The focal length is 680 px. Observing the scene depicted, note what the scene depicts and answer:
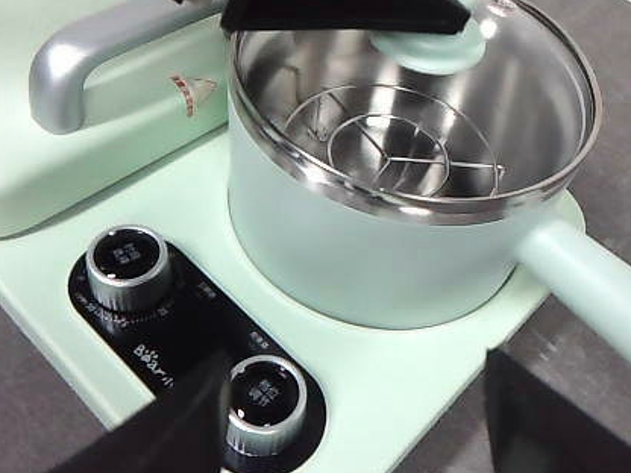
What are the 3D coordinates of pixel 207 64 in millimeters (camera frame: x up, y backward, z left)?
(88, -351, 55)

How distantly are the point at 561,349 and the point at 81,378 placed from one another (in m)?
0.252

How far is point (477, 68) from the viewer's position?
32.9cm

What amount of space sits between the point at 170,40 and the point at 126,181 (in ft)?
0.238

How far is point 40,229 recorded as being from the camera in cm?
32.1

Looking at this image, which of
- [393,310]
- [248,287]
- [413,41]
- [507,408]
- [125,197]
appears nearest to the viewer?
[507,408]

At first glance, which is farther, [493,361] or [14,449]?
[14,449]

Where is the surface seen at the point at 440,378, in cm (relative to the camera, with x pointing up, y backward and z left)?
(-6.2, -29.9, -5.5)

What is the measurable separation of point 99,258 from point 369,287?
113 mm

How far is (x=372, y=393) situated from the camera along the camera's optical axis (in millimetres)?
292

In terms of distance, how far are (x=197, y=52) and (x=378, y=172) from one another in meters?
0.109

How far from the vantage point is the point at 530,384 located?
104 mm

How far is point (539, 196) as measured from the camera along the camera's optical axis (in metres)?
0.255

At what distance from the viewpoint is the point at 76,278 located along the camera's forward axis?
30.5cm

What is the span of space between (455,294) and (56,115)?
7.51 inches

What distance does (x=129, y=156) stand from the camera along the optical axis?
13.14 inches

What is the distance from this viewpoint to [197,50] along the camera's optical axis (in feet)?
1.131

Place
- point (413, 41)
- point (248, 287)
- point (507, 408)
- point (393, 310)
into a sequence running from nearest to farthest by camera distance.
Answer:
1. point (507, 408)
2. point (413, 41)
3. point (393, 310)
4. point (248, 287)

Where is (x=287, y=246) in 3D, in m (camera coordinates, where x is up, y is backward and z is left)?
(-0.004, -0.291, 0.012)

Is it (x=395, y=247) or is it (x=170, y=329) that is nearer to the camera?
(x=395, y=247)

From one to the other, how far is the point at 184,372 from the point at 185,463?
0.192 m

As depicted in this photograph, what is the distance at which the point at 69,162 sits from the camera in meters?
0.310

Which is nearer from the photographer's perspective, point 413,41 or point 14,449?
point 413,41
